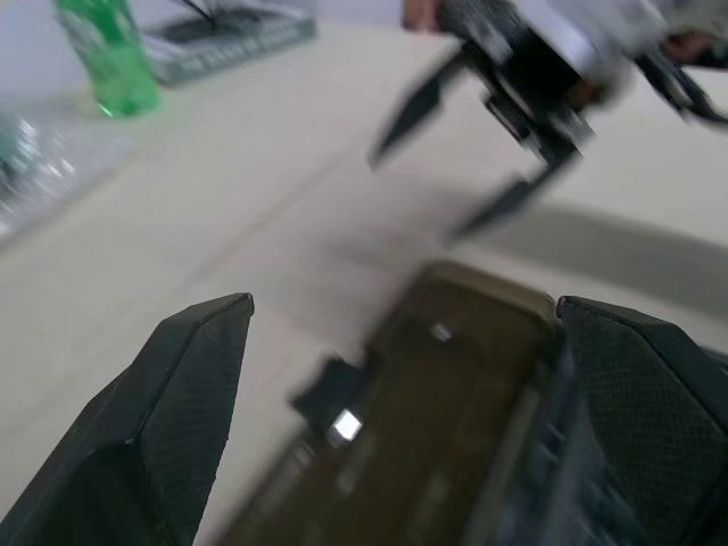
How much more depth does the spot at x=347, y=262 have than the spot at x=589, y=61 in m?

approx. 0.114 metres

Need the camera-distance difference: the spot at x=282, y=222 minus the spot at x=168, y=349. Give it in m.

approx. 0.254 metres

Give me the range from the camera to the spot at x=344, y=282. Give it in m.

approx. 0.273 metres

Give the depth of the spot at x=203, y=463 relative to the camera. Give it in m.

approx. 0.071 metres

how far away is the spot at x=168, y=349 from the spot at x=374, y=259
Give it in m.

approx. 0.221 metres

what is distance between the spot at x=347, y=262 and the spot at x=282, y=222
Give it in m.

approx. 0.067 metres

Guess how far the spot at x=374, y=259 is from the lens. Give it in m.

approx. 0.286 metres

